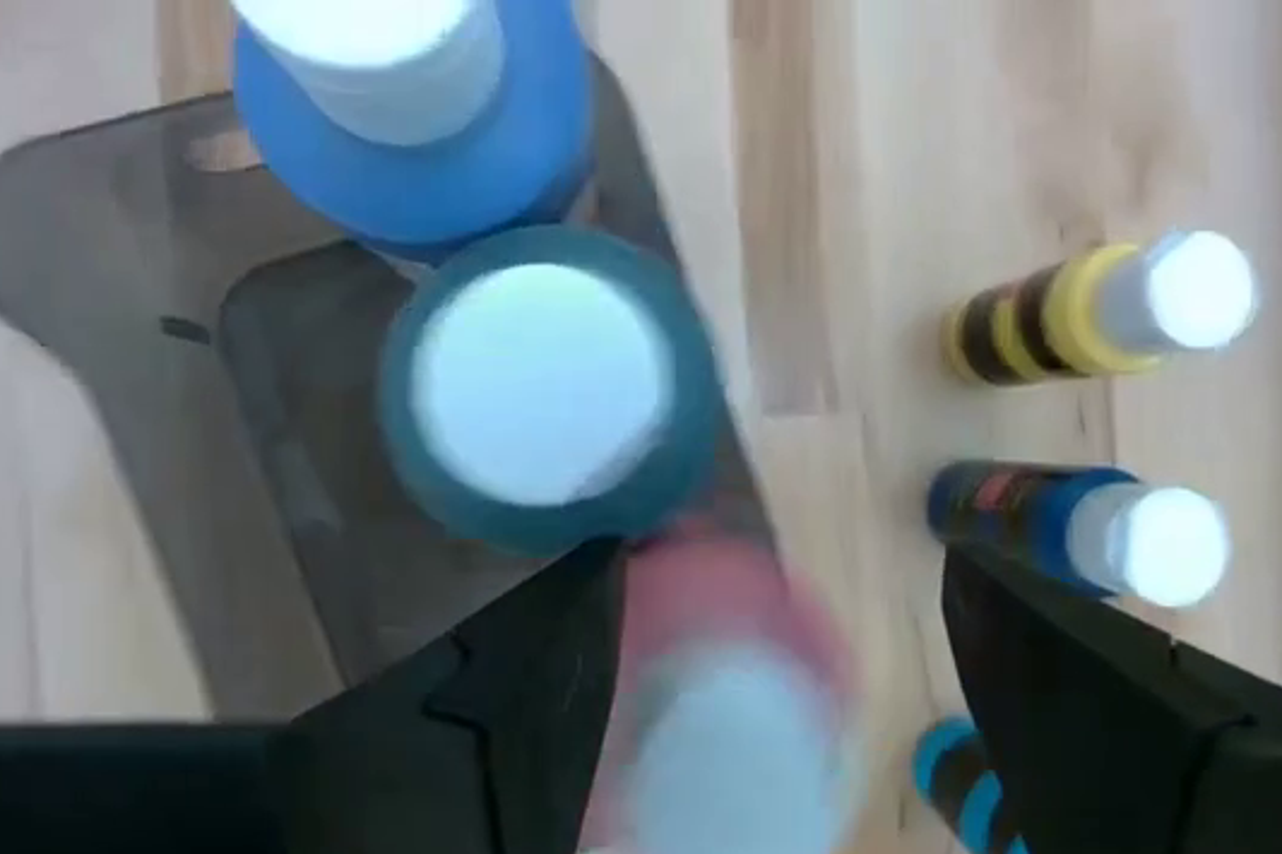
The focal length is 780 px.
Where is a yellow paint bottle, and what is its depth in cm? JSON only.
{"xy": [1129, 304], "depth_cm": 17.8}
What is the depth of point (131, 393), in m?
0.229
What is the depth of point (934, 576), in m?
0.266
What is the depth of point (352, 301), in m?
0.239
